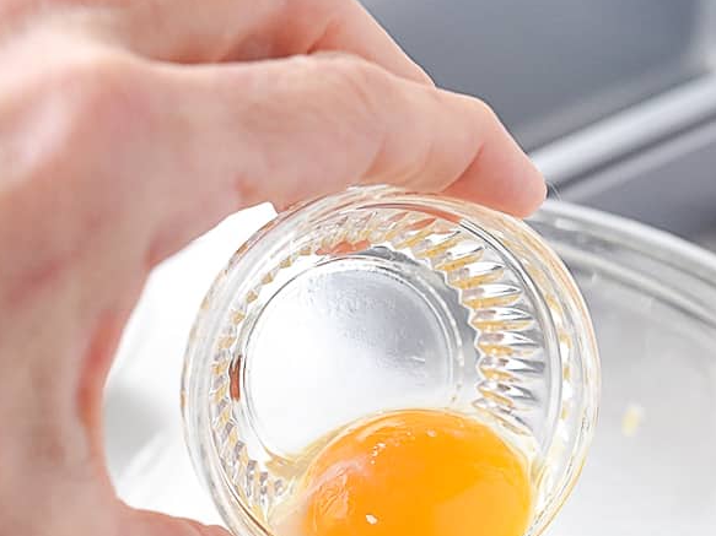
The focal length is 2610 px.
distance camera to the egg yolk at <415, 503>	15.8 inches
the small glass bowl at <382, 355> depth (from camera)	16.3 inches
